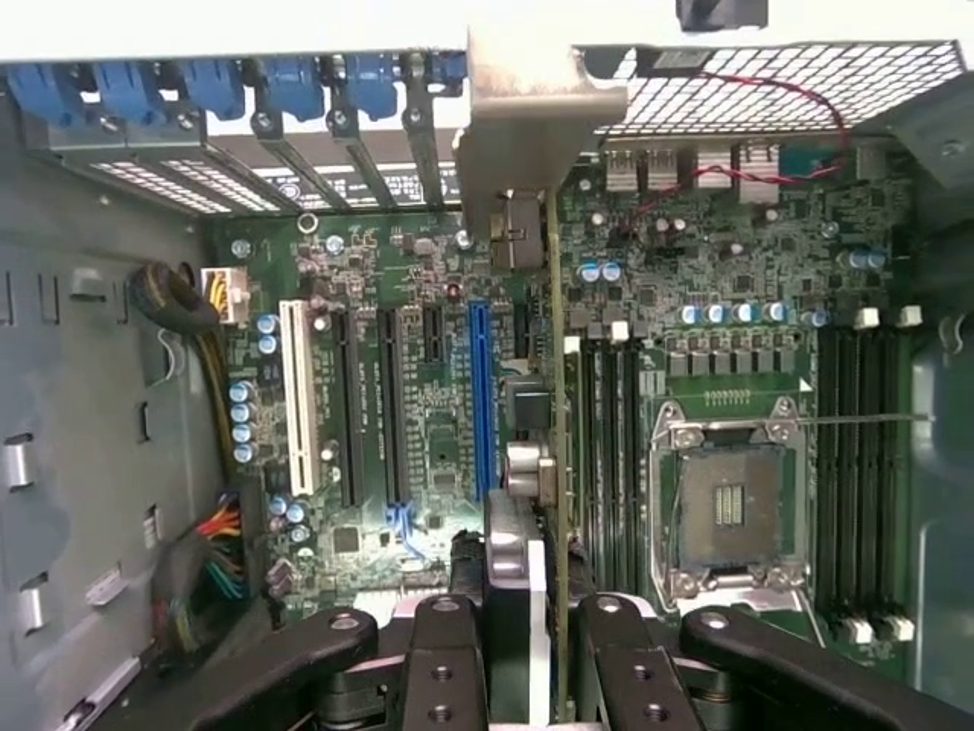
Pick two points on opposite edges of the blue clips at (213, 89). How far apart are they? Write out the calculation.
Actual size ~ 1.4 cm
Edges: (186, 89), (244, 89)
Size in the image = 244 - 186 = 58 px
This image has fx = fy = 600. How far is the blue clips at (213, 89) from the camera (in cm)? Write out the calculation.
Depth = focal length * actual size / size in the image = 600 * 1.4 / 58 = 14.5 cm
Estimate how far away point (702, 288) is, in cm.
27.7
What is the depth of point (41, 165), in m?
0.165
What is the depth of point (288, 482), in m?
0.273
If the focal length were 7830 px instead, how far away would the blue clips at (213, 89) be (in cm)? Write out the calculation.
Depth = focal length * actual size / size in the image = 7830 * 1.4 / 58 = 189.0 cm
